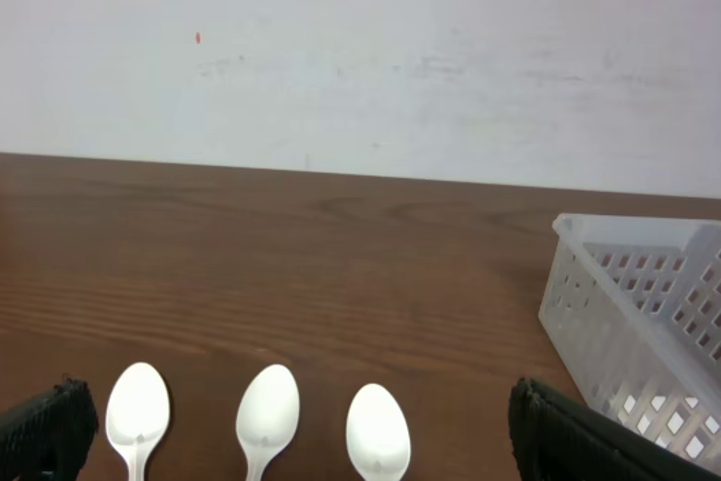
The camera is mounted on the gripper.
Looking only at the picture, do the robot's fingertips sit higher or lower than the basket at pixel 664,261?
lower
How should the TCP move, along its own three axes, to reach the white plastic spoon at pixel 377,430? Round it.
right: 5 cm, down: 14 cm and forward: 12 cm
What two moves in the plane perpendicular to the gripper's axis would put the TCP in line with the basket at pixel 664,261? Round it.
right: 28 cm and down: 9 cm
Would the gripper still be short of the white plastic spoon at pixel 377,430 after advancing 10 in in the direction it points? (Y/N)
N
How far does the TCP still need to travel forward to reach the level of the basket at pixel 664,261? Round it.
23 cm
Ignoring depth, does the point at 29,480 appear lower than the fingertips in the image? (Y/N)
Y
